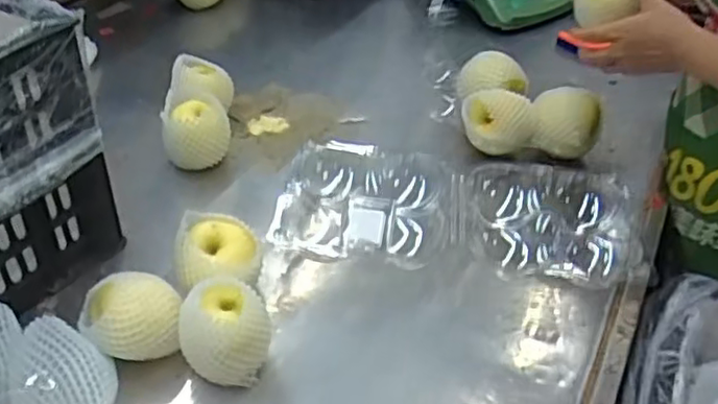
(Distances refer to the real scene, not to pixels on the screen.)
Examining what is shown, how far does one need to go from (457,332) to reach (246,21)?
3.134 feet

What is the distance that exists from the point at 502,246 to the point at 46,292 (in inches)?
20.45

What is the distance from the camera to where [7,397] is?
601 mm

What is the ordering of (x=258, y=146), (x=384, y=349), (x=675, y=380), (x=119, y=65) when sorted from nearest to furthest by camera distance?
(x=675, y=380)
(x=384, y=349)
(x=258, y=146)
(x=119, y=65)

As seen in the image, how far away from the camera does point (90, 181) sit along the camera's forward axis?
0.751 metres

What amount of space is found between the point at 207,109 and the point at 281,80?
34.1 centimetres

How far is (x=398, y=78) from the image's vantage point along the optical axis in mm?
1280

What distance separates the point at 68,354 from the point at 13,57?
0.269m

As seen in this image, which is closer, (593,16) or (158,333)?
(158,333)

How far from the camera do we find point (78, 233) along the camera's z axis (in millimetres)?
774

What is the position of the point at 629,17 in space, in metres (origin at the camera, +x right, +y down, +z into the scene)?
(0.323, -0.220, 0.814)

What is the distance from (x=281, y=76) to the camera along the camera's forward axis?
1.243 meters

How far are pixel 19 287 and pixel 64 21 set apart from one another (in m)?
0.288

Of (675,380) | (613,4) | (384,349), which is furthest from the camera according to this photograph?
(613,4)

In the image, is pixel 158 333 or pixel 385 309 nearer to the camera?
pixel 158 333

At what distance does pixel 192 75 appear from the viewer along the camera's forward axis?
3.226ft

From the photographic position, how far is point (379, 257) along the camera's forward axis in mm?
820

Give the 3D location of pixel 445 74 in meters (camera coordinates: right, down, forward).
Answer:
(0.127, -0.188, 1.014)

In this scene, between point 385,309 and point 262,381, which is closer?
point 262,381

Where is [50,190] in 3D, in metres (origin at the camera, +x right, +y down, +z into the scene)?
(-0.309, -0.012, 0.692)

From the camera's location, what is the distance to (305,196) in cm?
87.8

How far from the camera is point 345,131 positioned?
107.0 centimetres

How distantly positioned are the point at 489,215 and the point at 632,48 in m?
0.261
